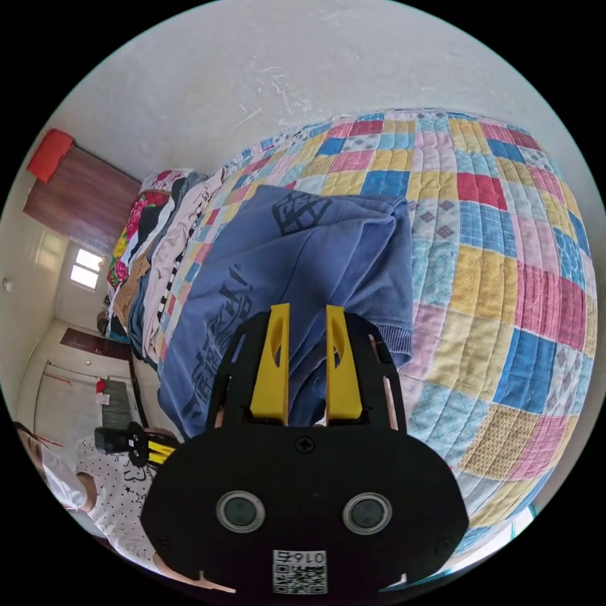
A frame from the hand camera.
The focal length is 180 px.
Prompt: I want to know how far the spot at (430,218) is from the camera.
Response: 16.9 centimeters, roughly.

Prompt: Length of the straight line joining the spot at (228,170) and the spot at (382,226)?
Response: Around 91.3 centimeters.

Prompt: Need depth of the spot at (455,329) from the camera.
Response: It's 13.2 centimeters away.

Prompt: Of the two, the spot at (171,309) and the spot at (382,226), which is closest to the camera?
Response: The spot at (382,226) is closer.

Prompt: How do the spot at (181,259) and the spot at (446,211) compare, which is closer to the camera?
Response: The spot at (446,211), I think.

